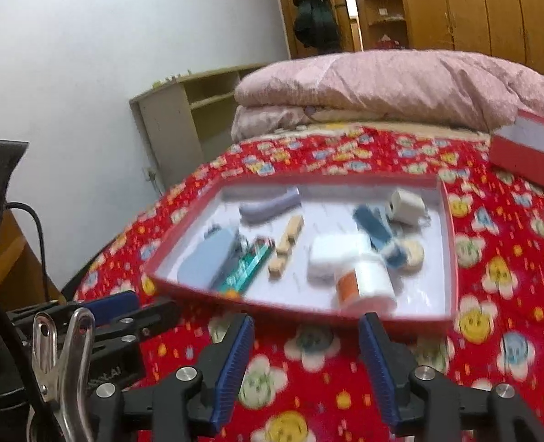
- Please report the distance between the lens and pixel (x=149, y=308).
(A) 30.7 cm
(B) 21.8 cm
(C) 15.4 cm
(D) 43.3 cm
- C
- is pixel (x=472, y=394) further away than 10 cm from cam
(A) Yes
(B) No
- B
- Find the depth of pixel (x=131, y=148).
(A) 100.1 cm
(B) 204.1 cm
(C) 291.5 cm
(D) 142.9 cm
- D
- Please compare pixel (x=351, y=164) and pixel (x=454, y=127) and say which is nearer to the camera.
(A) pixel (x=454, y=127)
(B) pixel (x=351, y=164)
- B
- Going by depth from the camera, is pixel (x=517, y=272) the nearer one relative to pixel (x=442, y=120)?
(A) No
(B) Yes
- B
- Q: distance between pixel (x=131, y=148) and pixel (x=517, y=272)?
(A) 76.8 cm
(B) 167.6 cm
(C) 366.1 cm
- B
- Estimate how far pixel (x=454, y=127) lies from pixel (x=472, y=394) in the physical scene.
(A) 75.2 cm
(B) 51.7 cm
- A
